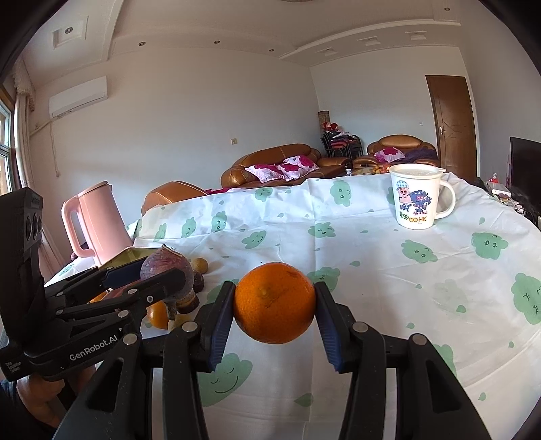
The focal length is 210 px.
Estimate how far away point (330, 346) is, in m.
0.076
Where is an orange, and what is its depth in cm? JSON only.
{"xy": [275, 297], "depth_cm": 9.7}
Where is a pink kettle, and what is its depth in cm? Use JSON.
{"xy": [102, 225], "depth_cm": 41.7}
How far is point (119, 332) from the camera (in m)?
0.077
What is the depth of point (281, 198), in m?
0.450
